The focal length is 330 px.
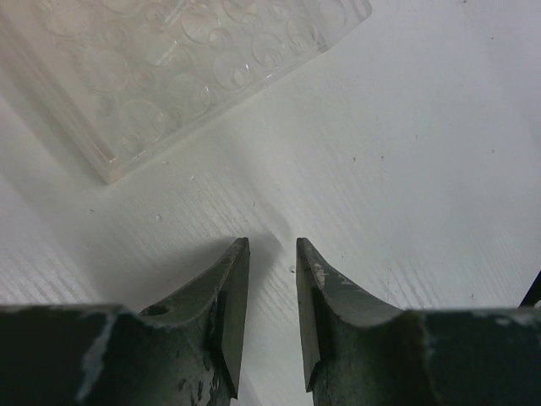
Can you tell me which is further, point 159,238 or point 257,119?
point 257,119

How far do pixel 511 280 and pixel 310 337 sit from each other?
228mm

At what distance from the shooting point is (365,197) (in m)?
0.185

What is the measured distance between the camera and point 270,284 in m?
0.157

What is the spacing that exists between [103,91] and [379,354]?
13.6 cm

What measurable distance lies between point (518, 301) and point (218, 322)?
0.266 m

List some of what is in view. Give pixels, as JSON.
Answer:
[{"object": "clear tray", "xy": [187, 68]}]

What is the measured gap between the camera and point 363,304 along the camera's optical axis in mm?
76

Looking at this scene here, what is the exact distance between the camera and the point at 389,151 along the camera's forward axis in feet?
0.639

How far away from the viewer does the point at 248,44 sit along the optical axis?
158mm

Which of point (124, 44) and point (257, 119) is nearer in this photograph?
point (124, 44)

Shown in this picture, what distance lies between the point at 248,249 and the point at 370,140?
0.326 feet

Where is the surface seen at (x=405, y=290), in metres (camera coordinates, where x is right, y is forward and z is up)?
(0.077, 0.194, -0.052)

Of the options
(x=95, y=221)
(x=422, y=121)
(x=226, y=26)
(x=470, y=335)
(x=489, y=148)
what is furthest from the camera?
(x=489, y=148)

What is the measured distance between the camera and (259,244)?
0.156 meters

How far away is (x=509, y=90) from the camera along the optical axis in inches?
9.96

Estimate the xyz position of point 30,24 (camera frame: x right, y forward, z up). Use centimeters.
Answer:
(-9.0, 12.0, 6.5)

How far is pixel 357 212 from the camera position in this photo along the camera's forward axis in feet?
0.598
